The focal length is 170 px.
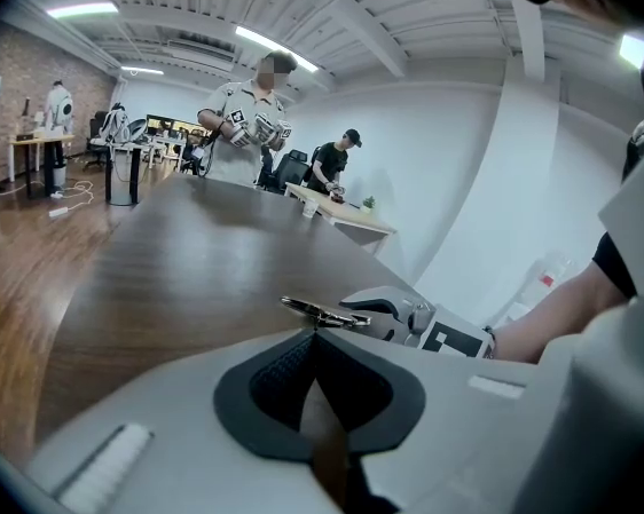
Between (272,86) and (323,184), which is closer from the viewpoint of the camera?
(272,86)

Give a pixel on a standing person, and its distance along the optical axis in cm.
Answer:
[250, 115], 76.9 cm

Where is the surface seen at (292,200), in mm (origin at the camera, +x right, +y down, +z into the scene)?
(-182, -351, 1037)

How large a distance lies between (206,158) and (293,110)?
15.422ft

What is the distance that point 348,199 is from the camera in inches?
97.77

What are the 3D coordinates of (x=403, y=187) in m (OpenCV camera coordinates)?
(0.958, -0.799, 1.821)

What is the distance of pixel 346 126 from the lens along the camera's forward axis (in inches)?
96.56

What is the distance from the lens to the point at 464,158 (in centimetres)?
127.7

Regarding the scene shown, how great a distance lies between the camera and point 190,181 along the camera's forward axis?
2.074ft

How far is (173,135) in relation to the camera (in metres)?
2.971

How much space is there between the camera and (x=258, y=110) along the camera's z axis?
2.577 feet

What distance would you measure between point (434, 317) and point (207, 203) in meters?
0.666

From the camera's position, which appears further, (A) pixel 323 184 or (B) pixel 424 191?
(A) pixel 323 184

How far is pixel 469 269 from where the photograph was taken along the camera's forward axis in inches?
46.22

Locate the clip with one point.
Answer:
(326, 313)

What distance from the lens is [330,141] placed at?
2768 mm

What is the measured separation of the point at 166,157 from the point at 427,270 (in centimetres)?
642.5

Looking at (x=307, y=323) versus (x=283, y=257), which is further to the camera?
(x=283, y=257)

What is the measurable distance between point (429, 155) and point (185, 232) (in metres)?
2.199
